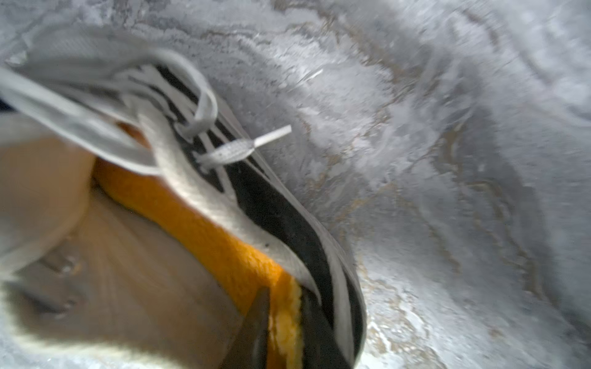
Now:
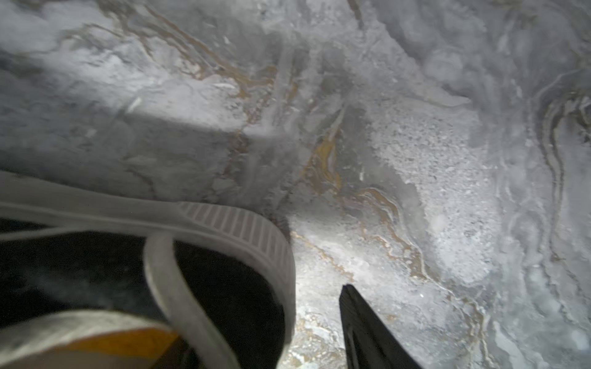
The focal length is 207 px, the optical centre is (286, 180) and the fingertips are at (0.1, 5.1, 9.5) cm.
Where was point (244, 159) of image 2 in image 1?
[382, 128]
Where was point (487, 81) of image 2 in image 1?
out of view
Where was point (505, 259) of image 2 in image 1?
out of view
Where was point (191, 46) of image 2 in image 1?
[367, 44]
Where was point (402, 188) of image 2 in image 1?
[521, 190]
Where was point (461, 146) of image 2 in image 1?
[588, 165]
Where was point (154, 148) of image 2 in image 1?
[320, 105]
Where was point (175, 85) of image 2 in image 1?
[348, 66]
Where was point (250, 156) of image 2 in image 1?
[387, 126]
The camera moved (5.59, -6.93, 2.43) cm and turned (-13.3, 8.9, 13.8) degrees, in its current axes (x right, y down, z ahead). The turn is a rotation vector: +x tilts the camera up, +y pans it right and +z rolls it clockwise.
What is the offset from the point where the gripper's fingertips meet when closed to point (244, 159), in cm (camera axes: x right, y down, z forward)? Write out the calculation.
Same point in image 1: (382, 128)
Lens distortion: small
With the camera's turn undone = (382, 128) rotated by (13.3, -8.9, -13.8) degrees = (332, 58)
Parallax in y = 58 - 159 = -101 px
Pixels from centre = 58 - 180 = -122 px
Depth = (focal length * move down - pixels from centre * move ahead) / parallax = (207 * (-6.93) - (-122) * 2.43) / (-101) = (-1434.51 - (-296.46)) / (-101) = -1138.05 / (-101) = 11.3 cm
Right of the camera = (x - centre x) * depth / focal length = (244 - 286) * 11.3 / 207 = -2.3 cm
Down from the camera = (y - centre y) * depth / focal length = (159 - 180) * 11.3 / 207 = -1.1 cm
Offset = (right, down, depth) - fingertips = (-2.3, -1.1, 11.3) - (0.1, 5.1, 9.5) = (-2.4, -6.2, 1.8) cm
Between the fingers? no
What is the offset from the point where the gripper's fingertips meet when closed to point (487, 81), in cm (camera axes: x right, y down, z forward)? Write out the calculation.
Same point in image 1: out of view, so can't triangulate
Depth: about 12.8 cm
Right of the camera: about 12.5 cm
Down from the camera: about -5.8 cm
Offset = (right, down, depth) - fingertips = (12.5, -5.8, 12.8) - (0.1, 5.1, 9.5) = (12.4, -10.9, 3.3) cm
Between the fingers? no
